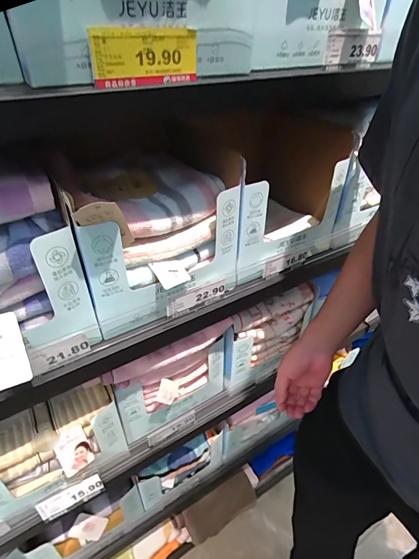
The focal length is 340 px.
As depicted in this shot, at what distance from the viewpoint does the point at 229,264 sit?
0.467 metres

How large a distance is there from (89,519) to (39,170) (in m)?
0.638

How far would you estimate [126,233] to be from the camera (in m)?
0.368

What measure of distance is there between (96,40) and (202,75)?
0.097 meters

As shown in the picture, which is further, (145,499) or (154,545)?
(154,545)

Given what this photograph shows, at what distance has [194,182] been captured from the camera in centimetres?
43.3

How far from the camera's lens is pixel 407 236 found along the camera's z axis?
1.061ft

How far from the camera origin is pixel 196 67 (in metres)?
0.297

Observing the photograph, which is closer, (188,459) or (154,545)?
(188,459)

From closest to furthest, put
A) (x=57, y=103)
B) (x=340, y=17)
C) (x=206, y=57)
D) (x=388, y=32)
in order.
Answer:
(x=57, y=103) < (x=206, y=57) < (x=340, y=17) < (x=388, y=32)

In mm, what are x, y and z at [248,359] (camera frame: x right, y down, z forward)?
(71, 147, 630)

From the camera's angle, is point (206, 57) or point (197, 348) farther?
point (197, 348)

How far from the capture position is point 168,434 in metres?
0.605

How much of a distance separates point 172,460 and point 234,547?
1.917ft

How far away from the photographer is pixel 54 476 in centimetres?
49.6

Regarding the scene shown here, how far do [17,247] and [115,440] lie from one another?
13.95 inches

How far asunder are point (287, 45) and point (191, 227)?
21.8 centimetres

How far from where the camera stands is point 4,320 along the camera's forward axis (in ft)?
1.122

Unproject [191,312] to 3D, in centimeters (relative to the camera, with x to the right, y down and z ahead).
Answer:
(-2.4, 4.4, 46.5)

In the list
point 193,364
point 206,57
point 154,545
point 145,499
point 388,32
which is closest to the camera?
point 206,57

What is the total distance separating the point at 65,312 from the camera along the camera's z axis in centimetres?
36.5

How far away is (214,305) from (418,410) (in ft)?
0.886

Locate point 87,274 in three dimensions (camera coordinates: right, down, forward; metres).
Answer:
(-0.129, -0.006, 0.363)
